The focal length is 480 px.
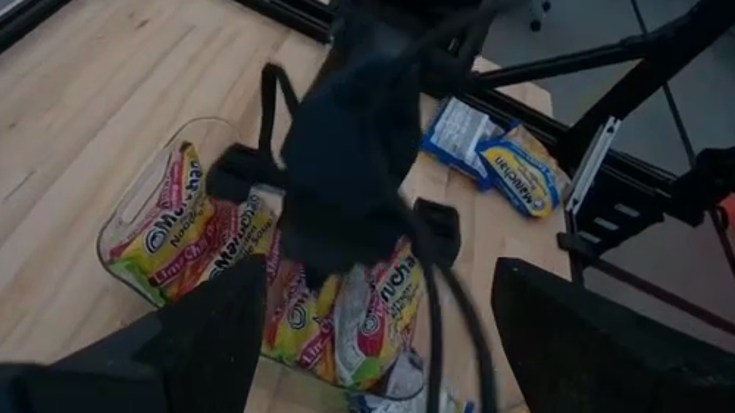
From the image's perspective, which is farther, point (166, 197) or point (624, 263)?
point (624, 263)

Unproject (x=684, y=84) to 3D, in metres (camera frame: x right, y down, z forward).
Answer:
(2.476, -0.957, 3.799)

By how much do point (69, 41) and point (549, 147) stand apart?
707 millimetres

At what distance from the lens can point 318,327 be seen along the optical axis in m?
0.368

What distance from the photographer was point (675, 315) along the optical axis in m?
2.195

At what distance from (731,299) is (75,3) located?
2.969m

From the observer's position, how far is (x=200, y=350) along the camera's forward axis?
6.6 centimetres

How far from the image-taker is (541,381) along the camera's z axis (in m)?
0.089

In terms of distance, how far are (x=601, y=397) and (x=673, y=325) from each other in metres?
2.506

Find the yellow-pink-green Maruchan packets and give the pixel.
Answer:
(224, 259)

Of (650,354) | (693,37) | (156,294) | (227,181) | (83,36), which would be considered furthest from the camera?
(693,37)

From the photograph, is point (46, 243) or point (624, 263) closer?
point (46, 243)

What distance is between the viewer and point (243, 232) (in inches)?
15.86

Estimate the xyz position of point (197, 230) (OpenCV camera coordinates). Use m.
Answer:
(-0.138, 0.019, 0.378)

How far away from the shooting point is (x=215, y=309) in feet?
0.245

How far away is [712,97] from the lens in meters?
3.865

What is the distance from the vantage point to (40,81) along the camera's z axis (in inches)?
18.84

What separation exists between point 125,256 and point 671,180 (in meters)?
0.903
